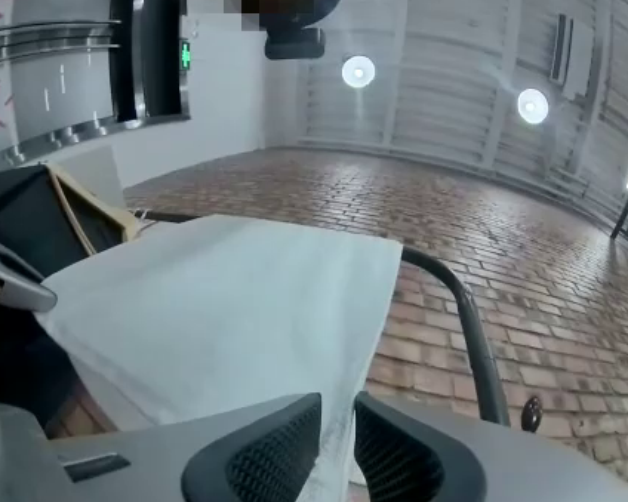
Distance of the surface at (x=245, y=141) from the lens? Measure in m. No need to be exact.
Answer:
3.4 meters
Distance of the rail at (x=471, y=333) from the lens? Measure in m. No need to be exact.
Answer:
0.2 meters
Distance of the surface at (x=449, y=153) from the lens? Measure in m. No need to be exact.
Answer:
3.7 meters
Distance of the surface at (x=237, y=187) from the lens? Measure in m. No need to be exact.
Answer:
1.5 meters
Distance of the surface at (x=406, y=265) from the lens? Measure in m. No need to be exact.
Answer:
0.7 meters
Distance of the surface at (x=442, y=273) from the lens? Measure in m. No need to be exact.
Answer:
0.3 meters
